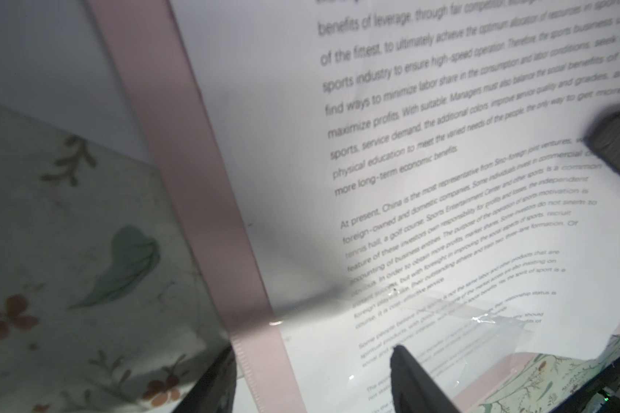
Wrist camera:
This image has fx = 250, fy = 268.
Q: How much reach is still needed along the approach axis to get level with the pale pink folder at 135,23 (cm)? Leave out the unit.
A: 0.8
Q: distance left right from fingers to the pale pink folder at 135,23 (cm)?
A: 4.0 to the left
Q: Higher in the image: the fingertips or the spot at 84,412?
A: the fingertips
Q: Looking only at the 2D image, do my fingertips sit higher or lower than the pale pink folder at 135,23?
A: lower
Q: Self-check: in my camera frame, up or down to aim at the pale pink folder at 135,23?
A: up
